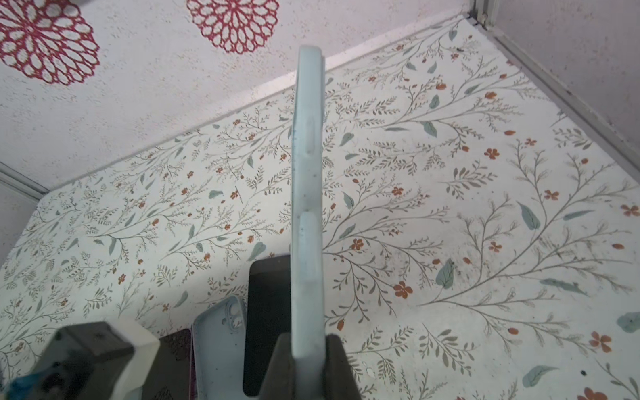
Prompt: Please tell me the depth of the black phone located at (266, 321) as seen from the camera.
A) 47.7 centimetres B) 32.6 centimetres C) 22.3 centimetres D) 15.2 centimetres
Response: B

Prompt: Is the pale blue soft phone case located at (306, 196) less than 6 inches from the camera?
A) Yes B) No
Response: A

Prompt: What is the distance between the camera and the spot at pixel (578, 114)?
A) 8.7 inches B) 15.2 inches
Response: B

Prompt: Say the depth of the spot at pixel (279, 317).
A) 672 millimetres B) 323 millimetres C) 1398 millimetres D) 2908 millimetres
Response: B

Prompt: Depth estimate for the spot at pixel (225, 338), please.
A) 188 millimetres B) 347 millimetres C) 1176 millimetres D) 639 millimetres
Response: B

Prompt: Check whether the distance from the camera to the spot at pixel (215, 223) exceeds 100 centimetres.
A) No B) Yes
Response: A

